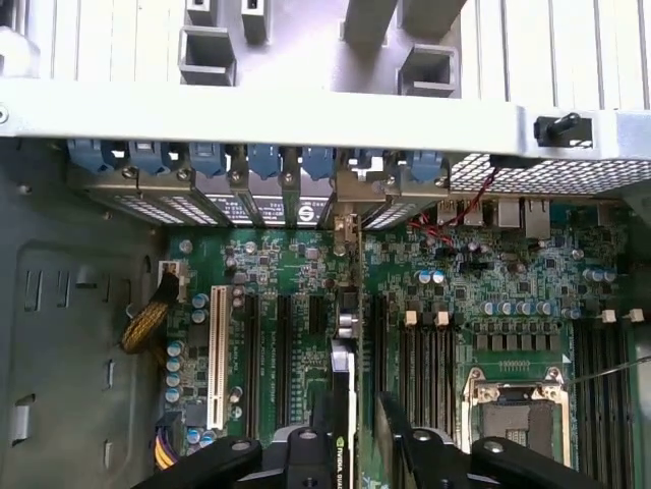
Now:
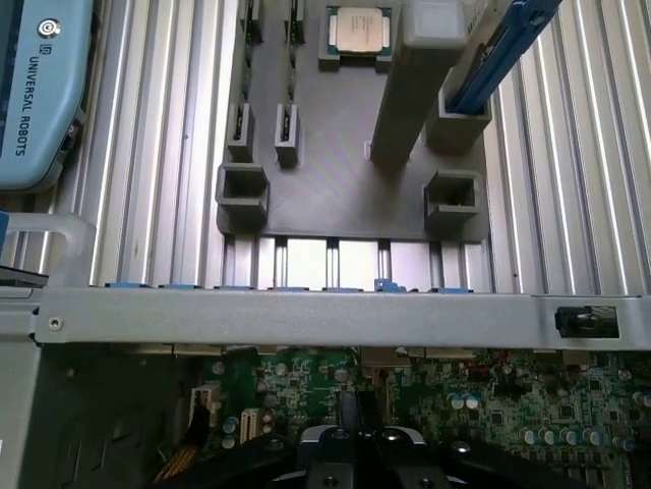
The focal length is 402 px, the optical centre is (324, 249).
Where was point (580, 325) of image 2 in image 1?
[558, 130]
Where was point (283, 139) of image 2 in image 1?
[250, 6]
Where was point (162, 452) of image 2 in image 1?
[129, 313]
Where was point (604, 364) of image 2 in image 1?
[561, 244]
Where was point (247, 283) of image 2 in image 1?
hidden
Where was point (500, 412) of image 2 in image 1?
[464, 287]
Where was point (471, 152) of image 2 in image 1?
[447, 36]
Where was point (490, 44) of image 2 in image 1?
out of view
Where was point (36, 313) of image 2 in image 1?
out of view
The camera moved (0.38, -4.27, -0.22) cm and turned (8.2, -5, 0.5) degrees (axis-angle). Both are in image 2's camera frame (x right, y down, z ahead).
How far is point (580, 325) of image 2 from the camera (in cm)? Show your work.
Match in image 1: (558, 130)
Lens distortion: small
Corrected for the turn = (558, 130) rotated by (-8.2, 5, -0.5) degrees = (598, 183)
Shift in y = 183 − 325 = -142 px
Pixels from centre = 183 − 249 = -66 px
Depth = (focal length × move down − pixels from centre × move ahead) ÷ shift = (402 × (-4.27) − (-66) × (-0.22)) ÷ (-142) = (-1716.54 − 14.52) ÷ (-142) = -1731.06 ÷ (-142) = 12.2 cm
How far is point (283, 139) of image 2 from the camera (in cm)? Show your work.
Match in image 1: (250, 6)
Lens distortion: small
Corrected for the turn = (250, 6) rotated by (-8.2, 5, -0.5) degrees = (288, 81)
Shift in y = 81 − 139 = -58 px
Pixels from centre = 81 − 249 = -168 px
Depth = (focal length × move down − pixels from centre × move ahead) ÷ shift = (402 × (-4.27) − (-168) × (-0.22)) ÷ (-58) = (-1716.54 − 36.96) ÷ (-58) = -1753.5 ÷ (-58) = 30.2 cm
